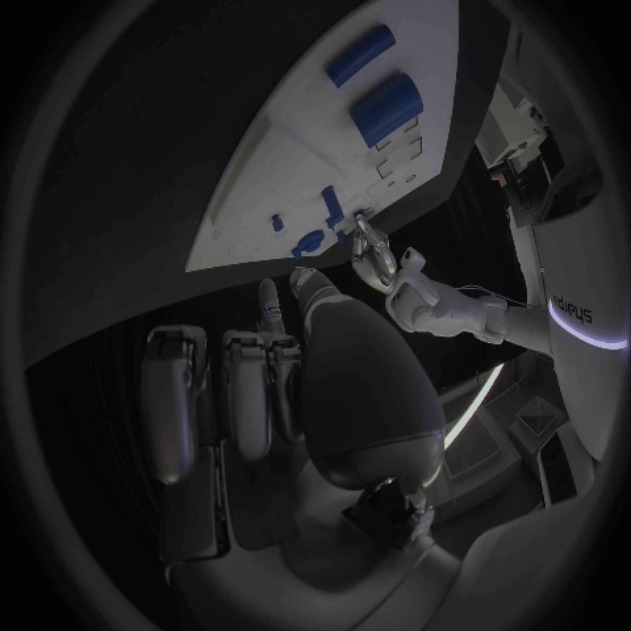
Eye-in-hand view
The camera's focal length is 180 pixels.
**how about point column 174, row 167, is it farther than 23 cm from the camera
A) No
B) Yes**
A

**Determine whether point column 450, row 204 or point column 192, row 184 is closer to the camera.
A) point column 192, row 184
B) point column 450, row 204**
A

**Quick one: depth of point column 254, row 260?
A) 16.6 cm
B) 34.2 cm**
B

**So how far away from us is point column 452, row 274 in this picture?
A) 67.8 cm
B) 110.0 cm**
B

